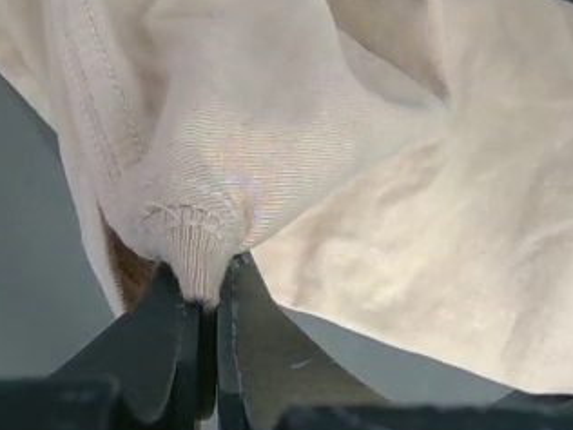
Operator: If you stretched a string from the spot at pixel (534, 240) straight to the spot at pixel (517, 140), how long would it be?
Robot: 54 millimeters
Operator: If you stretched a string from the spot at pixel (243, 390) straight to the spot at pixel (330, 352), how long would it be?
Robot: 317 millimeters
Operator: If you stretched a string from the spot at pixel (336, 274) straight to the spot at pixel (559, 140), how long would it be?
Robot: 133 millimeters
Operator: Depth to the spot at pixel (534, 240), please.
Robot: 385 millimeters
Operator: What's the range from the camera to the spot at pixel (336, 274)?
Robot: 365 millimeters
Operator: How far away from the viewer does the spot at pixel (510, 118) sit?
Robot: 365 millimeters
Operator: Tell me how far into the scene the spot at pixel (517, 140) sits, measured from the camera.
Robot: 370 millimeters
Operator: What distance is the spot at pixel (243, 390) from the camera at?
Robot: 77 millimeters
